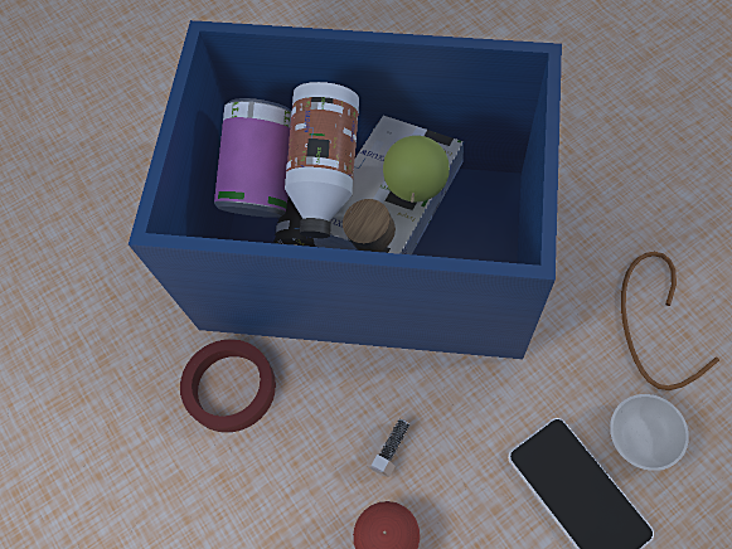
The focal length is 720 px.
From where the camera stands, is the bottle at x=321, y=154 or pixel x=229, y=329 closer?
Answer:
the bottle at x=321, y=154
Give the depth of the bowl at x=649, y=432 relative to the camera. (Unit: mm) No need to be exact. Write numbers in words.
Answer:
seven hundred sixty-three millimetres
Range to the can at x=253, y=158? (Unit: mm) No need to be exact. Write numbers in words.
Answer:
seven hundred thirty-four millimetres
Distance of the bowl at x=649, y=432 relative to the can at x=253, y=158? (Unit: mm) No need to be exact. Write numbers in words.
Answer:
five hundred eleven millimetres
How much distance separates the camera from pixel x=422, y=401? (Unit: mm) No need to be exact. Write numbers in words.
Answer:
eight hundred two millimetres
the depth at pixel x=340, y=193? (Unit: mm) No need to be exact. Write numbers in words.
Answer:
seven hundred six millimetres
